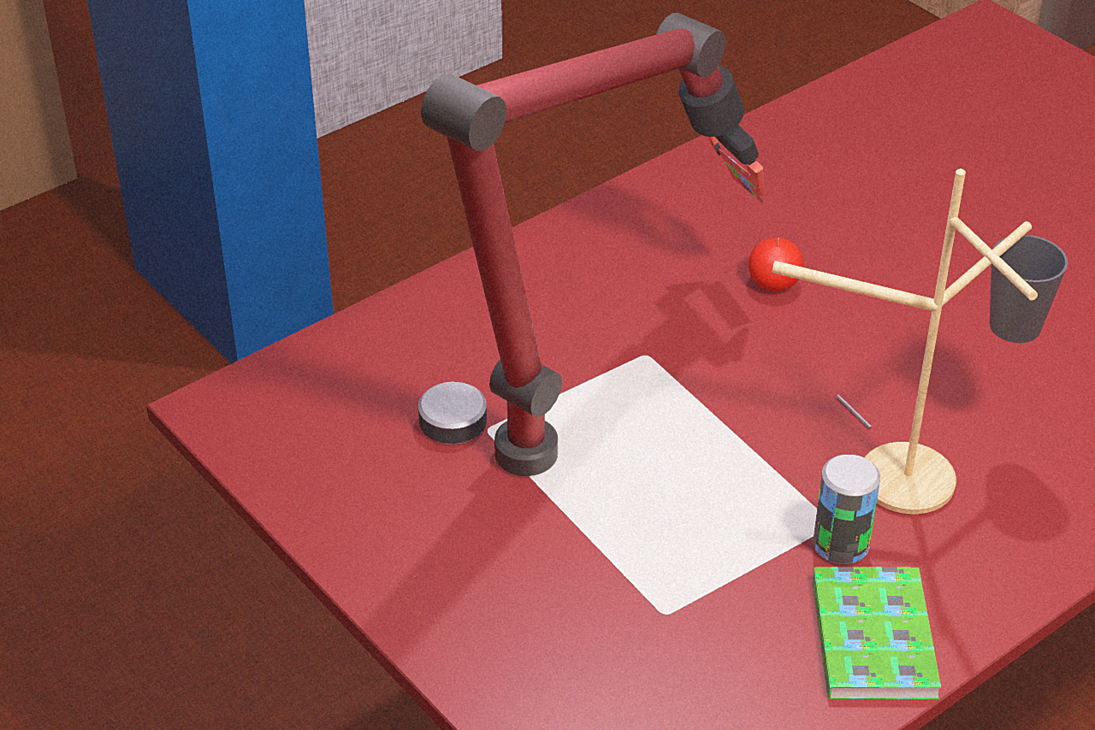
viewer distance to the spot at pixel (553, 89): 2.09m
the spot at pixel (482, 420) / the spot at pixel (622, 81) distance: 0.48m
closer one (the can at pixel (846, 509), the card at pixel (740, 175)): the can
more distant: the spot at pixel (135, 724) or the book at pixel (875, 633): the spot at pixel (135, 724)
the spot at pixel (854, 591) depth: 2.24m
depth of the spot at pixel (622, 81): 2.22m
